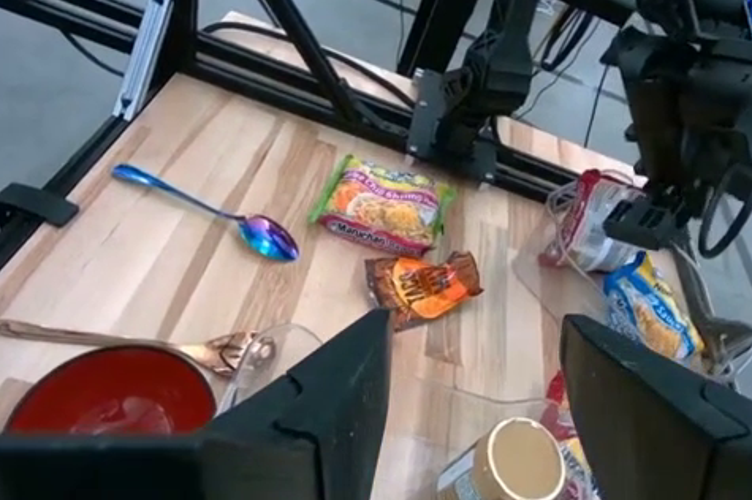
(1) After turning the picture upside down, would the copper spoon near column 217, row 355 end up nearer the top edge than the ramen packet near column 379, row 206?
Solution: yes
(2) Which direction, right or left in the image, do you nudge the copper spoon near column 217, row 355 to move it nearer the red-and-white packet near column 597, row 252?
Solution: right
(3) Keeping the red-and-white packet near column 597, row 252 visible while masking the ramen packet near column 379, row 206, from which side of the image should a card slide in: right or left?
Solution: left
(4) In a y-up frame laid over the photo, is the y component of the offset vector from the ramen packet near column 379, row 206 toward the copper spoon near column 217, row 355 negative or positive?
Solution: negative
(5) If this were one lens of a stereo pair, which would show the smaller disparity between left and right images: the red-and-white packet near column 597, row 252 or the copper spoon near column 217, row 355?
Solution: the red-and-white packet
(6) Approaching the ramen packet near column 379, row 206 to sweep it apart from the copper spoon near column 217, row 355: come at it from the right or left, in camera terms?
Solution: left
